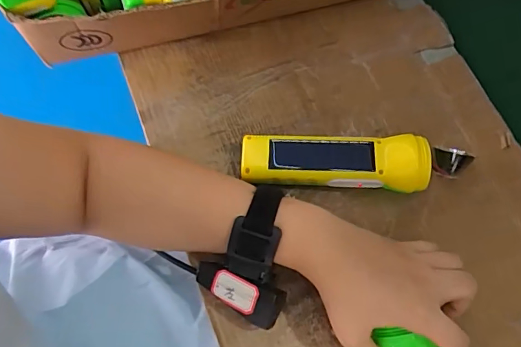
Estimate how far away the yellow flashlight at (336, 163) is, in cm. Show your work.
Opposite edges: (240, 163), (431, 163)
True span: about 17.4 cm
Span in the image = 431 - 240 = 191 px
Focal length: about 430 px
Distance = focal length * true span / span in the image = 430 * 17.4 / 191 = 39.2 cm
